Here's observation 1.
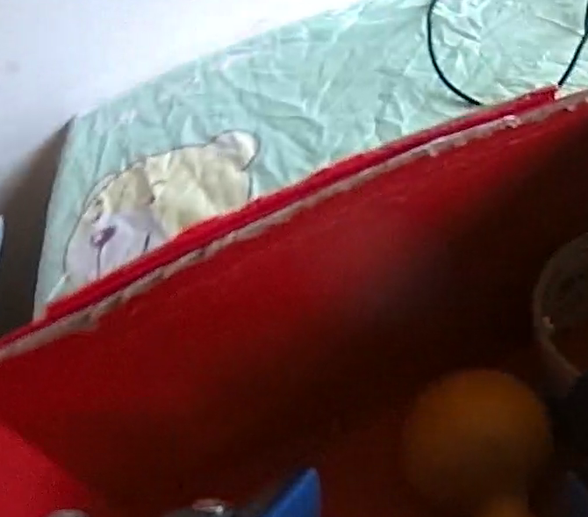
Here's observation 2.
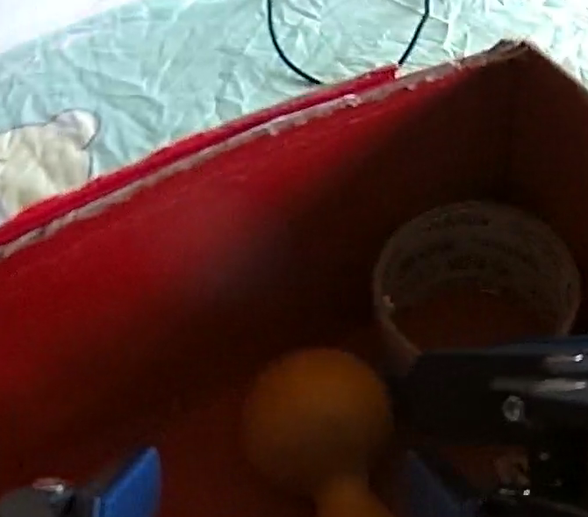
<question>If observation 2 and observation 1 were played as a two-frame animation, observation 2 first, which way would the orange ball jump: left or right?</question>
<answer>right</answer>
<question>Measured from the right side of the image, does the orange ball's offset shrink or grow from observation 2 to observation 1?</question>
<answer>shrink</answer>
